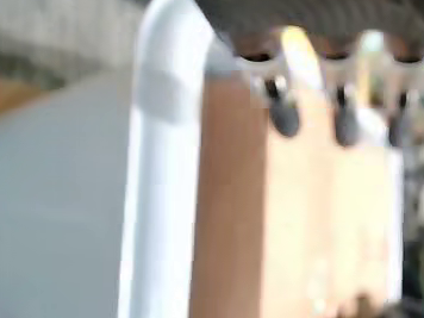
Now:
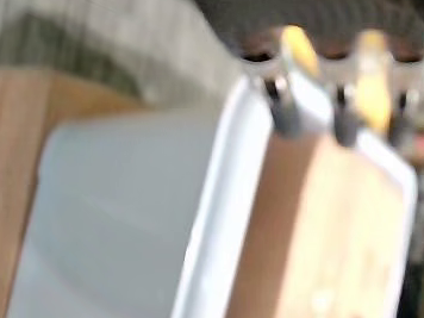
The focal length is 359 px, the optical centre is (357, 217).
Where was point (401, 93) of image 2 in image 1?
on the gripper
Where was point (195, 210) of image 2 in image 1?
[118, 179]
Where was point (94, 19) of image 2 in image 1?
[2, 18]
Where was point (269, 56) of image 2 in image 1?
on the gripper
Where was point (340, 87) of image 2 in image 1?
on the gripper
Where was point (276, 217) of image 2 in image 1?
[240, 184]
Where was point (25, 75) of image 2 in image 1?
out of view
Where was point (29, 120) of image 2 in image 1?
out of view
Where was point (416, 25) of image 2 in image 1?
on the gripper
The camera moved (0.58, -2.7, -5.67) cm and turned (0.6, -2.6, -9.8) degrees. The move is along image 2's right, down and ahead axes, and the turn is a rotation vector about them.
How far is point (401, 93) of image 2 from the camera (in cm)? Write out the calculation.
Match in image 1: it moves with the camera, so can't triangulate
Estimated depth ≈ 14.2 cm
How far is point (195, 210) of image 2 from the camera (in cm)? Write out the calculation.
Match in image 1: (118, 179)
Lens distortion: small
With the camera's turn undone = (118, 179) rotated by (-0.6, 2.6, 9.8) degrees = (150, 146)
Shift in y = 146 - 210 = -64 px
Pixels from centre = 146 - 217 = -71 px
Depth = (focal length · move down - pixels from centre · move ahead) / shift = (359 · (-2.7) - (-71) · (-5.67)) / (-64) = (-969.3 - 402.57) / (-64) = -1371.87 / (-64) = 21.4 cm
